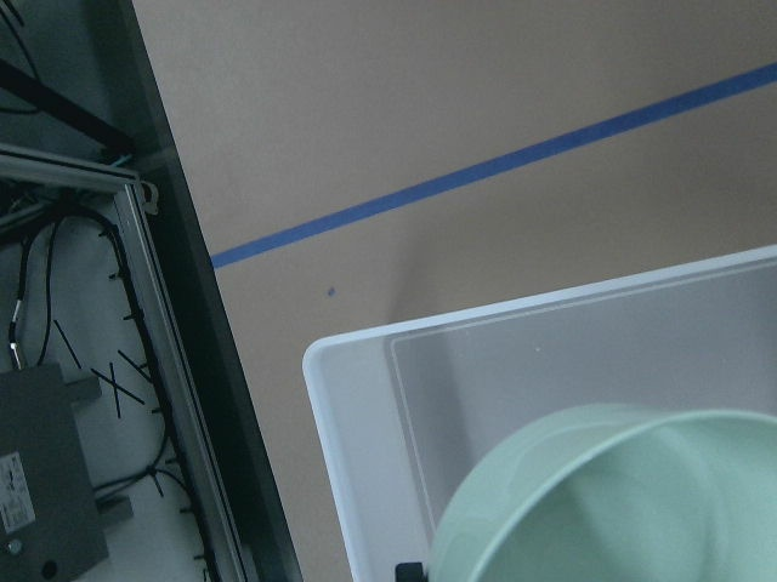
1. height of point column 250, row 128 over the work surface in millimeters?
0
